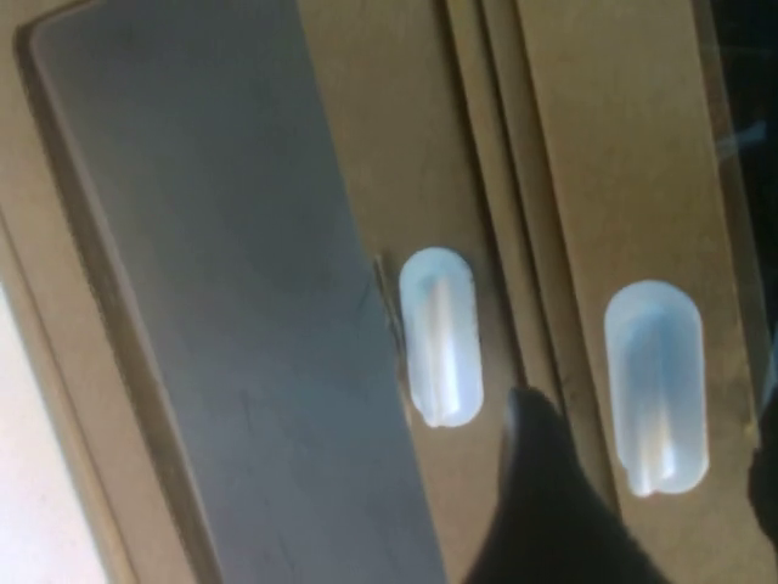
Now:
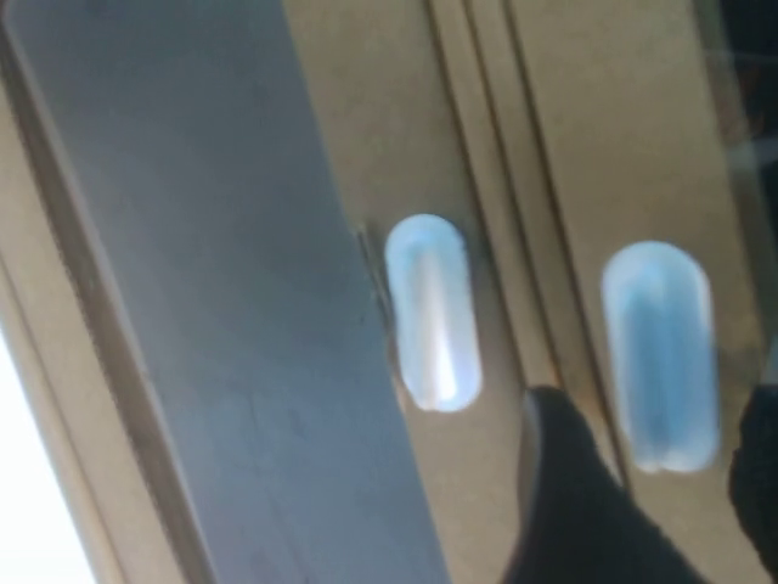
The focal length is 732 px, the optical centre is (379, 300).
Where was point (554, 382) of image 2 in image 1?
[555, 399]
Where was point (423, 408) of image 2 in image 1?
[430, 424]
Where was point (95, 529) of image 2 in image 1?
[108, 530]
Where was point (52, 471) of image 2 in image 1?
[69, 475]
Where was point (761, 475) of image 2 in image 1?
on the gripper
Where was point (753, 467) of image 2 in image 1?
on the gripper
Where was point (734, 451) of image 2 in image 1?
on the gripper
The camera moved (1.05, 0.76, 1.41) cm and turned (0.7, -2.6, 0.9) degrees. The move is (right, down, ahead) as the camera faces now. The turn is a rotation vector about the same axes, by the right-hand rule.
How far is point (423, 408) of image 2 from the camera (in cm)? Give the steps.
In image 1: (430, 424)
Lens distortion: small
With the camera's turn undone = (430, 424) rotated by (-0.7, 2.6, -0.9) degrees = (466, 433)
Shift in x = 466 - 423 = 43 px
Pixels from centre = 466 - 379 = 87 px
Depth = (focal length * move right - pixels from centre * move ahead) / shift = (732 * 1.05 - 87 * 1.41) / 43 = (768.6 - 122.67) / 43 = 645.93 / 43 = 15.0 cm
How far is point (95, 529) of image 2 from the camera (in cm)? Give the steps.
In image 1: (108, 530)
Lens distortion: small
With the camera's turn undone = (108, 530) rotated by (-0.7, 2.6, -0.9) degrees = (148, 540)
Shift in x = 148 - 95 = 53 px
Pixels from centre = 148 - 379 = -231 px
Depth = (focal length * move right - pixels from centre * move ahead) / shift = (732 * 1.05 - (-231) * 1.41) / 53 = (768.6 - (-325.71)) / 53 = 1094.31 / 53 = 20.6 cm
